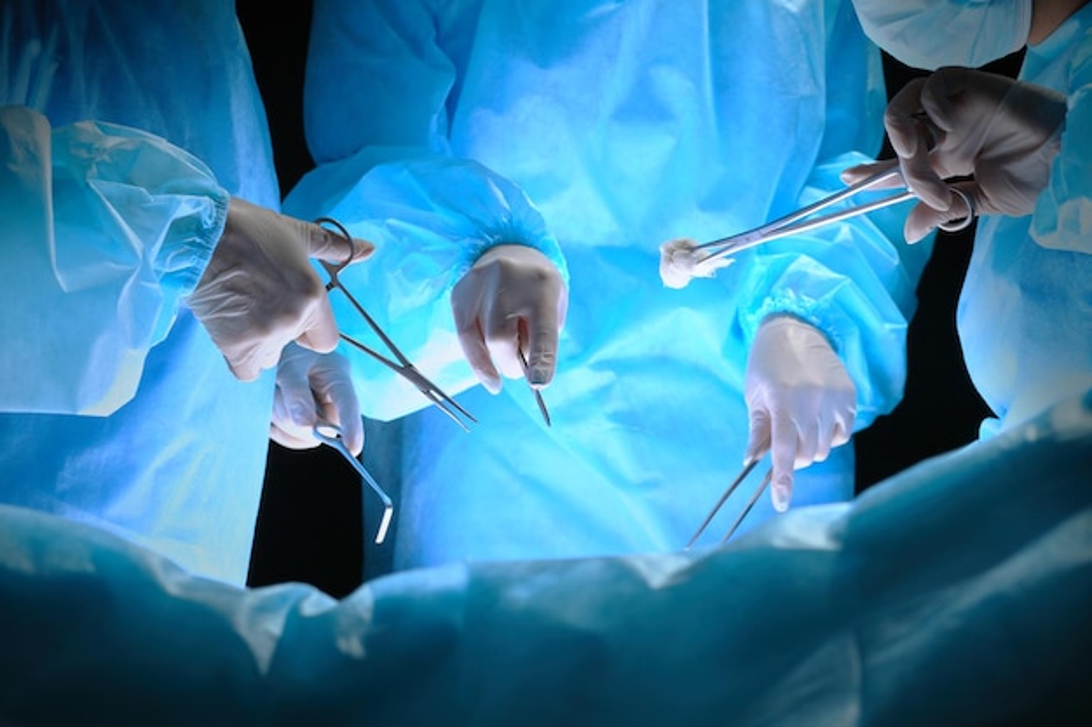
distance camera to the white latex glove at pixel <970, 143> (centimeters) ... 111.8
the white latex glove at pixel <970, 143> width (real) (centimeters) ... 10.4
